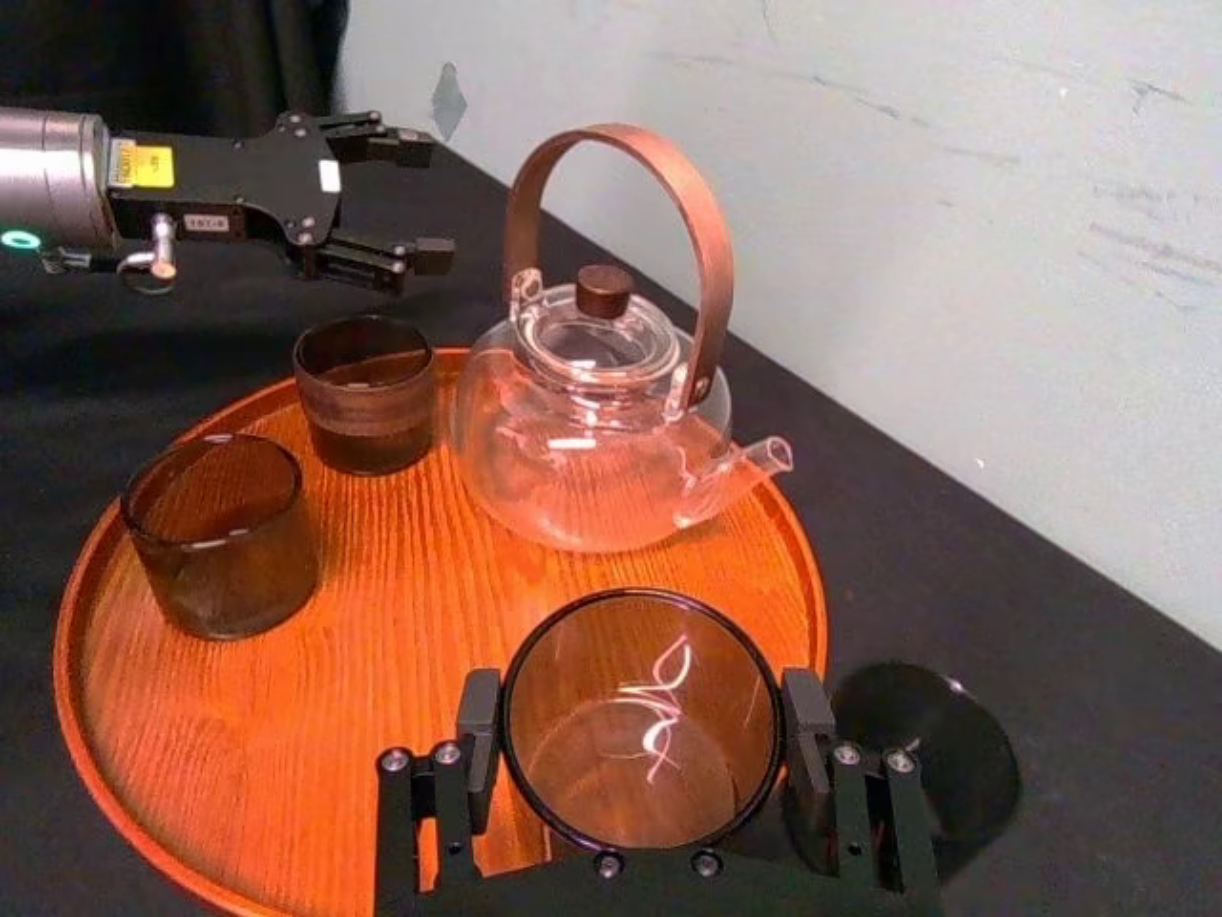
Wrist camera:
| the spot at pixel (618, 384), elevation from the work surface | 3.6 in |
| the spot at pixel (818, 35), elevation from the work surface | 8.0 in |
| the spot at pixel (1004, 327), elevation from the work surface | 3.7 in |
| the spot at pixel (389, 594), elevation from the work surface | 0.0 in |
